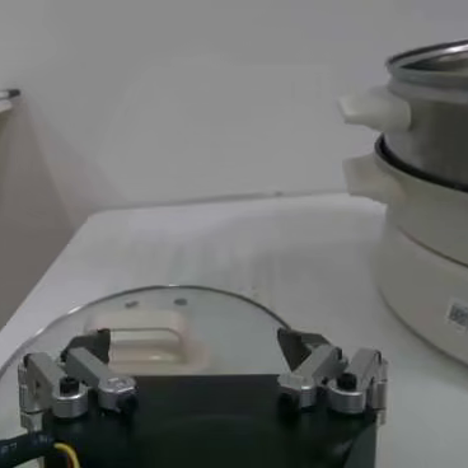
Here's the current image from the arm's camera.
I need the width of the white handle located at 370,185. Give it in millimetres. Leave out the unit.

37

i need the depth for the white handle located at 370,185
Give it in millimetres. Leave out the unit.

343

